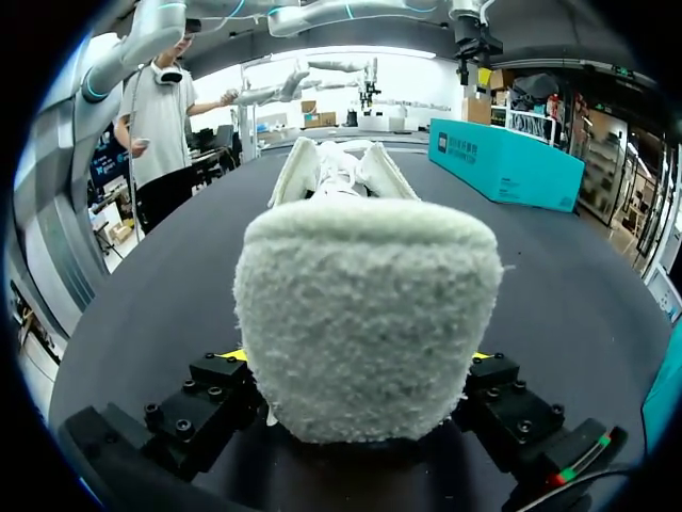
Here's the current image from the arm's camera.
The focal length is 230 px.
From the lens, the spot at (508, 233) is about 25.8cm away.
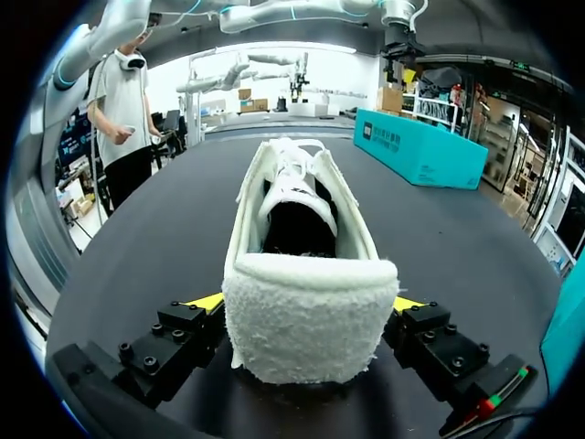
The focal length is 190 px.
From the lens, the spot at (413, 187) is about 36.7cm away.
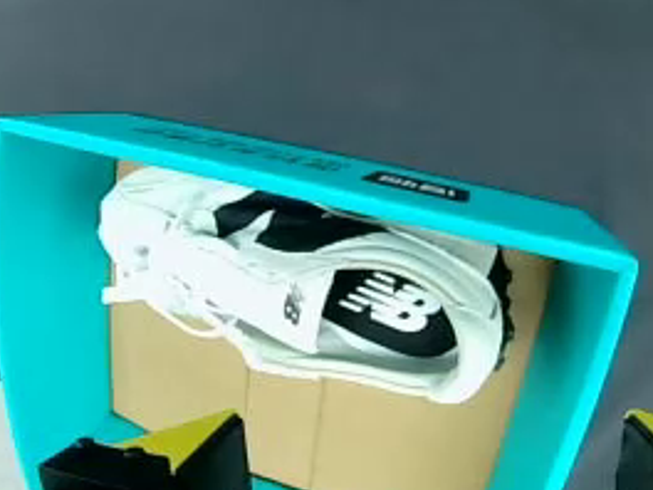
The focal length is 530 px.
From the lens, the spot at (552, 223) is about 23.9cm away.
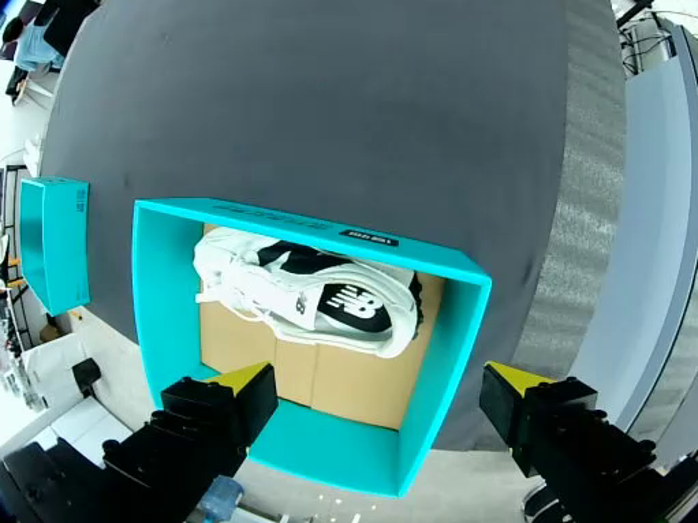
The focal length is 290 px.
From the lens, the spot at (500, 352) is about 34.9cm away.
